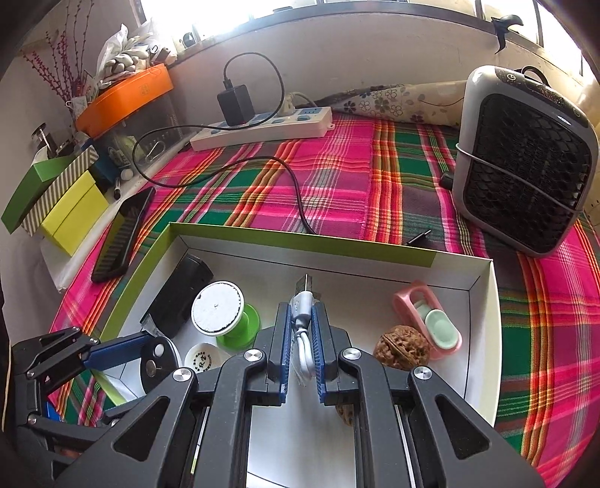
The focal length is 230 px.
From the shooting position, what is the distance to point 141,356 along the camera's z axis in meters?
0.117

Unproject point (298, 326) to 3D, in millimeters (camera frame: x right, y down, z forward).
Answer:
(0, 37, 111)

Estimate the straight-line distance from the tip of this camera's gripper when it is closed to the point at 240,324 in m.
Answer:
0.038

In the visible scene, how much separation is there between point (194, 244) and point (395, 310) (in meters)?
0.170

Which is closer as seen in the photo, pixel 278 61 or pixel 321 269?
pixel 321 269

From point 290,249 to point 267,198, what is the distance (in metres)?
0.093

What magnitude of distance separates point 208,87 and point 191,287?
478mm

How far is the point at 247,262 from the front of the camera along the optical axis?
17.6 centimetres

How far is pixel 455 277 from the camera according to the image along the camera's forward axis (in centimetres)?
11.7

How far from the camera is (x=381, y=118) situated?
0.311 m

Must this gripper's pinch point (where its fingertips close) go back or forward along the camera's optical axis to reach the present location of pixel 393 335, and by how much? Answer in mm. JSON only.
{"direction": "back", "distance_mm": 28}

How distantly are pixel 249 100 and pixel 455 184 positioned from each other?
34.5 centimetres

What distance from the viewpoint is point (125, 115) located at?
11.76 inches

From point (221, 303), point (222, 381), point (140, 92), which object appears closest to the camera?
point (222, 381)

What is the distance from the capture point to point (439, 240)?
0.156m

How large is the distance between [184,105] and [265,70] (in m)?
0.240

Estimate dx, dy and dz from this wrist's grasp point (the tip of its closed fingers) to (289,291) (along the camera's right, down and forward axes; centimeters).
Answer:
(-0.7, -1.0, 2.5)

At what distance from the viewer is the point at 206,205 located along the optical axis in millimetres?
246

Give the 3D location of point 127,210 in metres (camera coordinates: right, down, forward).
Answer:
(-0.258, -0.062, 0.275)

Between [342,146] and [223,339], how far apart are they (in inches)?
10.14

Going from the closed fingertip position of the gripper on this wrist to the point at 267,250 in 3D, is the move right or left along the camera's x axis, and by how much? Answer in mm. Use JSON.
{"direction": "left", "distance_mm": 22}

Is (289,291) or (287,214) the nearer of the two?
(289,291)

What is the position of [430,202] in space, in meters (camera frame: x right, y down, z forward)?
(0.120, -0.044, 0.182)

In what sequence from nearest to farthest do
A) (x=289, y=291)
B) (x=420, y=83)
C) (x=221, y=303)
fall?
(x=221, y=303)
(x=289, y=291)
(x=420, y=83)

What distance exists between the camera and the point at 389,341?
3.94 inches

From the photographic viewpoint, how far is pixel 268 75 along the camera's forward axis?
35.0cm
